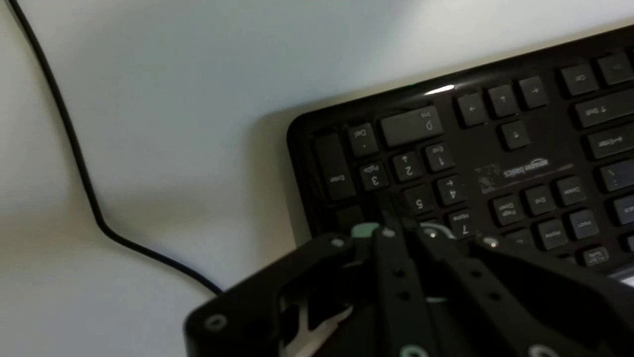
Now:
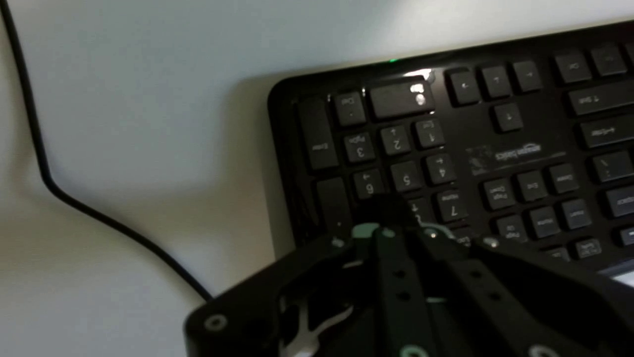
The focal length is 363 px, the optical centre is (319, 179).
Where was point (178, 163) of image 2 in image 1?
[211, 198]
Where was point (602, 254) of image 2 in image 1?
[609, 260]
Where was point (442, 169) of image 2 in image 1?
[452, 191]
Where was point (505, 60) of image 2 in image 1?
[512, 78]
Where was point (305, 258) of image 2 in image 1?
on the gripper
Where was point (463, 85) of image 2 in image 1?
[471, 108]
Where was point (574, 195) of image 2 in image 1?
[582, 205]
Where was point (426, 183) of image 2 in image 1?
[437, 205]
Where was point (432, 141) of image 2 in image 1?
[441, 164]
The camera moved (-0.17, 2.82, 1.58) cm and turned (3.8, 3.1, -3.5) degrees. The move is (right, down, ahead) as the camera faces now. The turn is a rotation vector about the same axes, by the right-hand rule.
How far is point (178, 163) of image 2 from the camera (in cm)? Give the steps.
In image 1: (211, 198)
Lens distortion: small
Without the rotation = (211, 198) rotated by (-3.8, -3.1, 3.5) degrees = (187, 215)
Parallax in y = 215 - 163 = 52 px
Pixels from centre = 215 - 179 = 36 px
Depth = (focal length * move down - pixels from centre * move ahead) / parallax = (363 * 2.82 - 36 * 1.58) / 52 = (1023.66 - 56.88) / 52 = 966.78 / 52 = 18.6 cm
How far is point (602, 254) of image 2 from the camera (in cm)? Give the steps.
In image 1: (609, 260)
Lens distortion: small
Without the rotation = (609, 260) rotated by (-3.8, -3.1, 3.5) degrees = (577, 299)
Parallax in y = 299 - 254 = 45 px
Pixels from centre = 299 - 179 = 120 px
Depth = (focal length * move down - pixels from centre * move ahead) / parallax = (363 * 2.82 - 120 * 1.58) / 45 = (1023.66 - 189.6) / 45 = 834.06 / 45 = 18.5 cm
